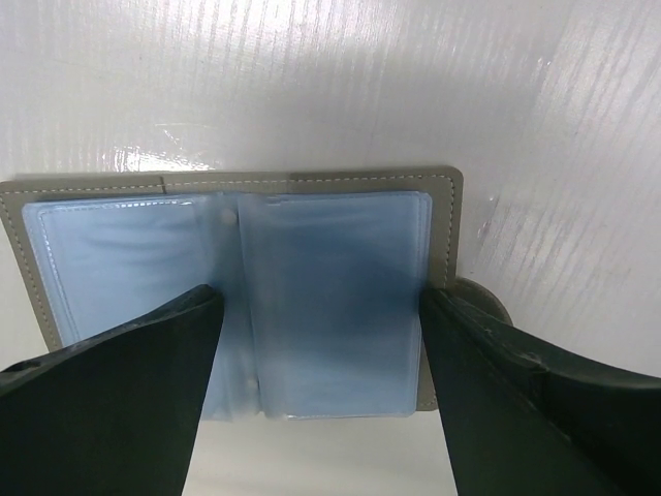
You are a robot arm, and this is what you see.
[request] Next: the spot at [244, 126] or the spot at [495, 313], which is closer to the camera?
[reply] spot at [244, 126]
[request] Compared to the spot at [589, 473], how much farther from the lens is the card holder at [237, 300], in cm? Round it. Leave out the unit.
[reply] 9
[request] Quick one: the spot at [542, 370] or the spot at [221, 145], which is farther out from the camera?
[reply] spot at [221, 145]
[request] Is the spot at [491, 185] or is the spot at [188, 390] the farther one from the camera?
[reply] spot at [491, 185]
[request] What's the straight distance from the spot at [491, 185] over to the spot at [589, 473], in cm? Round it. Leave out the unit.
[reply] 10
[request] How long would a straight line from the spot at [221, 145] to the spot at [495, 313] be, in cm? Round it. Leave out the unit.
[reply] 12
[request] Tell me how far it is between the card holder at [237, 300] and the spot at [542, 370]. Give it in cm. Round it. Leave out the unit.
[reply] 11
